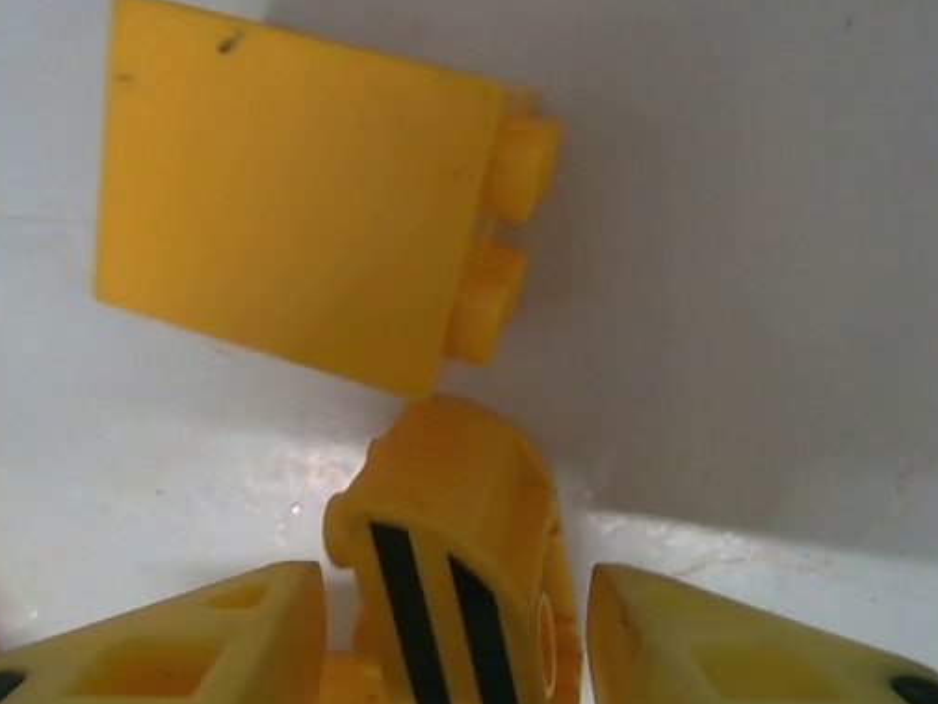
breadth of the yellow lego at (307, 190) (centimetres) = 3.1
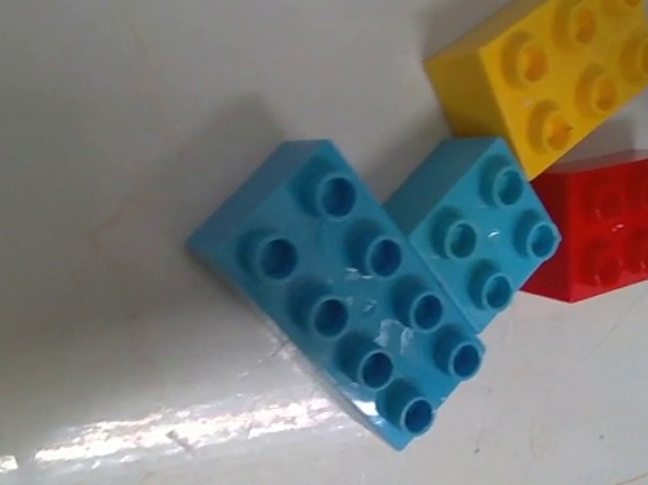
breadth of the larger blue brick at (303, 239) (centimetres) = 3.0
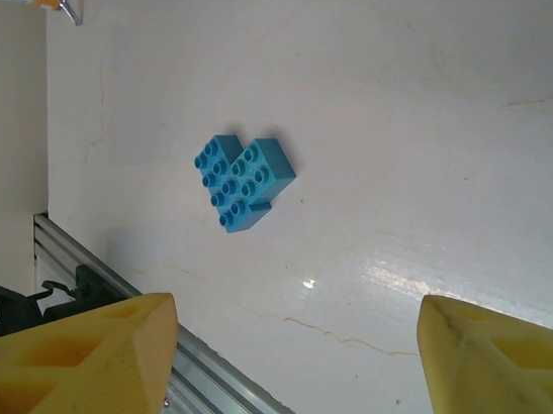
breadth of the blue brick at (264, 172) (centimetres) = 3.5
